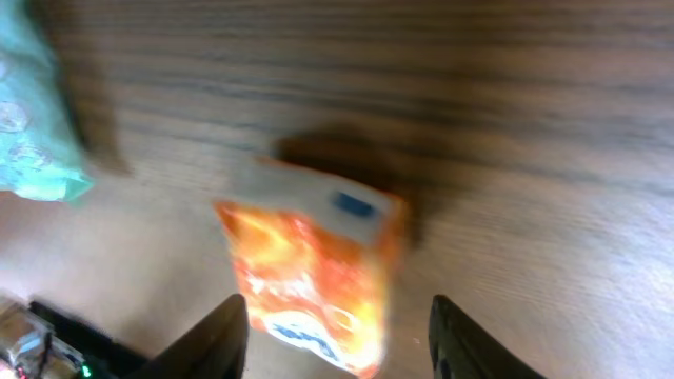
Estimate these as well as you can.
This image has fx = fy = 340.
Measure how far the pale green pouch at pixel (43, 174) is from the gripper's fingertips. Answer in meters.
0.140

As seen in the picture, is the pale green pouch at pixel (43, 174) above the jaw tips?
yes

